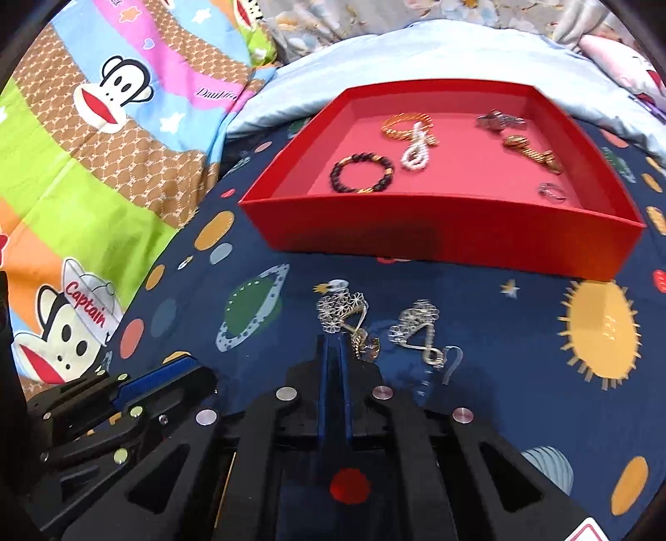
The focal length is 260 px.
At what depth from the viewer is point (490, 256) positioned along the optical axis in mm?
120

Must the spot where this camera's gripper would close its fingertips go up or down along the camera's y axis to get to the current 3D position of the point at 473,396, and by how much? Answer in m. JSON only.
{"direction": "down", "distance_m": 0.017}

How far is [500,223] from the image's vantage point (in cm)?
9.8

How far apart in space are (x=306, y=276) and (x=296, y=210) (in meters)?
0.046

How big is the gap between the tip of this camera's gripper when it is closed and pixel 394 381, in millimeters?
33

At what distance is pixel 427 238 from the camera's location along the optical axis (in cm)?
12.7

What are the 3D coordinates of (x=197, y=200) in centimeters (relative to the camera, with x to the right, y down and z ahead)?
(-21.5, -12.5, 35.2)

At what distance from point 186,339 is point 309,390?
14.6 cm

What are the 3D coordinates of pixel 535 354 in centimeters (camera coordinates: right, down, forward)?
(9.9, 3.7, 9.4)

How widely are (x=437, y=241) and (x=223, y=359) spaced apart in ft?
0.492

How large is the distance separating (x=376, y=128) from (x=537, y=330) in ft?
0.871

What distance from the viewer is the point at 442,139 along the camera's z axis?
0.214 m

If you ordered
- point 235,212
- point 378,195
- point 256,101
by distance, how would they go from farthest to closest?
point 256,101 → point 235,212 → point 378,195

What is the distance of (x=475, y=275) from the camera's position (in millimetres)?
129

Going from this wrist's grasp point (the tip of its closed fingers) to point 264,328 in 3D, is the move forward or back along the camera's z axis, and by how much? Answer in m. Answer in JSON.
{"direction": "forward", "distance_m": 0.030}

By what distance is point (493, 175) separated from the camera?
0.167 m

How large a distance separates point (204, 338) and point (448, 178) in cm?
22.5

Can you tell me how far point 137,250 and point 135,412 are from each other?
0.329 m

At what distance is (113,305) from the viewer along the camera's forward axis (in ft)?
0.904

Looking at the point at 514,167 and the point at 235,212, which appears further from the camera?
the point at 235,212

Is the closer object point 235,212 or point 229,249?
point 229,249

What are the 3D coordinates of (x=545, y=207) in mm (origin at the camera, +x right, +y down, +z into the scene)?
(90, -31, 80)

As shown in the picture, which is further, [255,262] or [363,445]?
[255,262]

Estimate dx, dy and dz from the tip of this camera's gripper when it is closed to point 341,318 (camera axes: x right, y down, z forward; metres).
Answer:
(0.003, -0.015, 0.015)

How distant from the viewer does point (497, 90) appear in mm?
189

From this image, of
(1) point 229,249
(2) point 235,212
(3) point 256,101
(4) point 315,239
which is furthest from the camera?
(3) point 256,101

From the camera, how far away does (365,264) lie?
158mm
